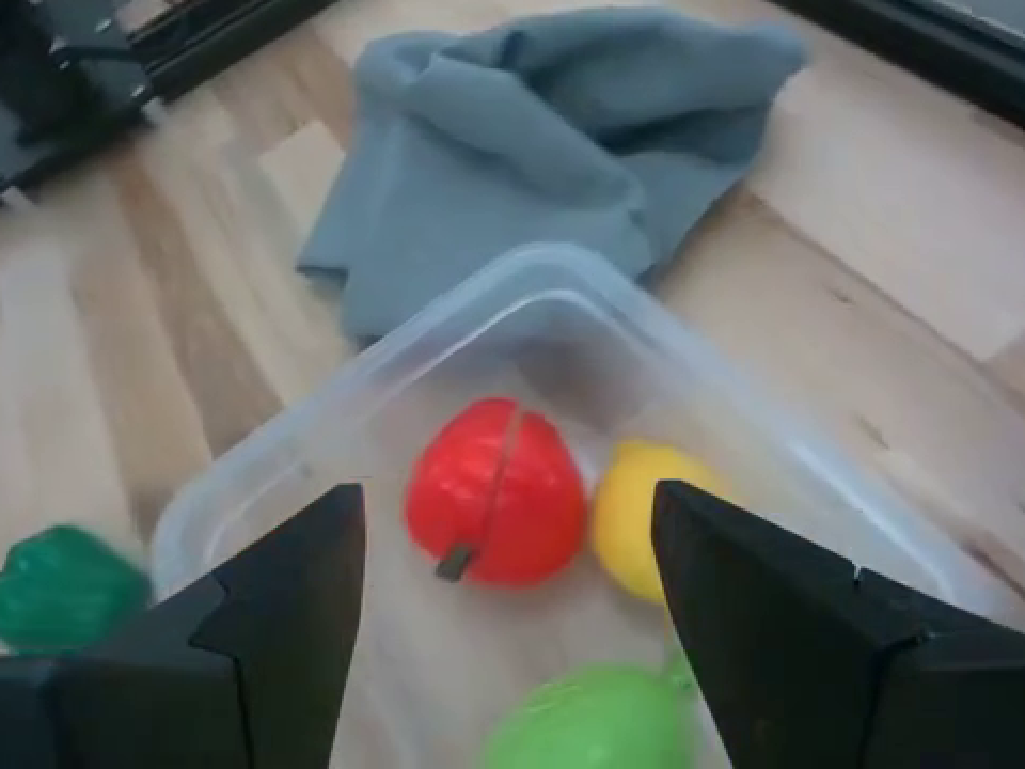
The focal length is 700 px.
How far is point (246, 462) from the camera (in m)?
0.22
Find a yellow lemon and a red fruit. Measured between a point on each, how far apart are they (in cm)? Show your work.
Yellow lemon: pixel (648, 462), depth ~ 21.7 cm
Red fruit: pixel (496, 488), depth ~ 20.9 cm
Gap across the image ~ 4.9 cm
Depth gap = 21.7 - 20.9 = 0.8 cm
Distance = sqrt(gap across the image**2 + depth gap**2) = sqrt(4.9**2 + 0.8**2) = 5.0 cm
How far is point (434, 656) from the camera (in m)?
0.24
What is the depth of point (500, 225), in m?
0.28
